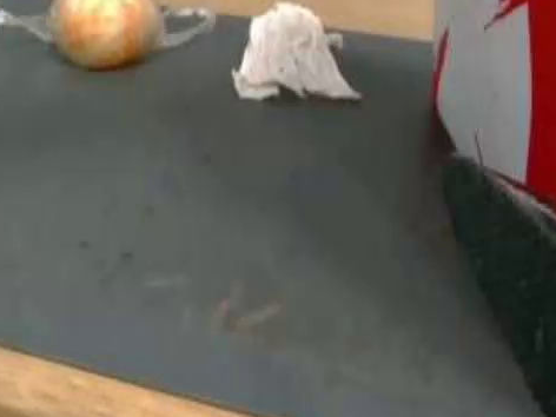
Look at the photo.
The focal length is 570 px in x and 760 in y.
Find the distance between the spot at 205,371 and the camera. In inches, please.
9.6 in.
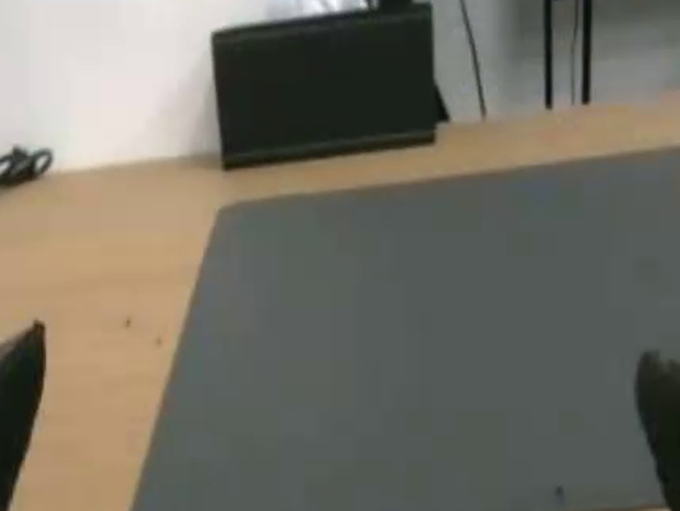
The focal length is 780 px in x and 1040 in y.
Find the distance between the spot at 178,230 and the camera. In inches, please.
21.6 in.
